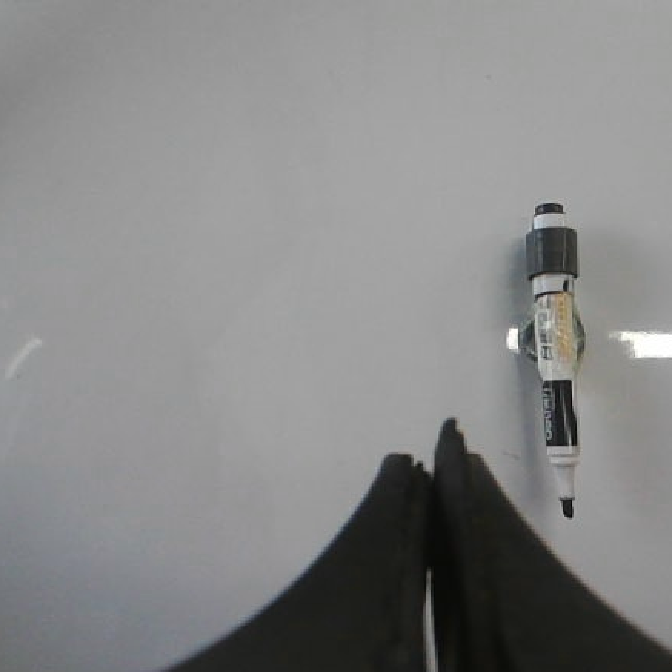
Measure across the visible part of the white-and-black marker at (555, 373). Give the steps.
True size ≈ 12.5 cm
Endpoints: (555, 203), (555, 479)
Apparent size = 479 − 203 = 276 px
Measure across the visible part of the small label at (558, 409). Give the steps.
True size ≈ 2.8 cm
Endpoints: (556, 380), (561, 444)
Apparent size = √((561 − 556)² + (444 − 380)²) = 64 px
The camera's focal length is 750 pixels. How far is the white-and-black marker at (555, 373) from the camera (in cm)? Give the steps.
Depth = focal length × true size ÷ apparent size = 750 × 12.5 ÷ 276 = 34.0 cm
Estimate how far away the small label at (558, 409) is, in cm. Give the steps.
Depth = focal length × true size ÷ apparent size = 750 × 2.8 ÷ 64 = 32.8 cm
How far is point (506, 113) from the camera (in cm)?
37.7
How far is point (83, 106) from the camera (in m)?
0.386
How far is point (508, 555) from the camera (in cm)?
8.9
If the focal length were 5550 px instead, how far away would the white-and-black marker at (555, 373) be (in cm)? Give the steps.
Depth = focal length × true size ÷ apparent size = 5550 × 12.5 ÷ 276 = 251.4 cm
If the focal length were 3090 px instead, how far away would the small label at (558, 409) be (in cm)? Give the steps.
Depth = focal length × true size ÷ apparent size = 3090 × 2.8 ÷ 64 = 135.2 cm
